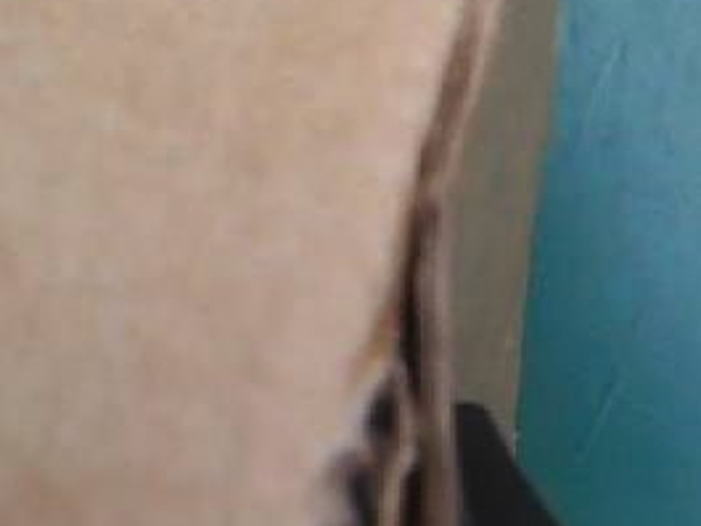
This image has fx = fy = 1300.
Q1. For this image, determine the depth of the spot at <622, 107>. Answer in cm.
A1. 25.4 centimeters

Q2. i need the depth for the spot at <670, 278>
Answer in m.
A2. 0.251 meters

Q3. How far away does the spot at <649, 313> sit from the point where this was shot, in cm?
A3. 25.2 centimeters

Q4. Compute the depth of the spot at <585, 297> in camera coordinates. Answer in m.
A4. 0.254 meters

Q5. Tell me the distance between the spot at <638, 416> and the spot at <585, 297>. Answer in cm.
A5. 2.4 centimeters

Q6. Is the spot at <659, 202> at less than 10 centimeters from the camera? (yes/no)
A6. no

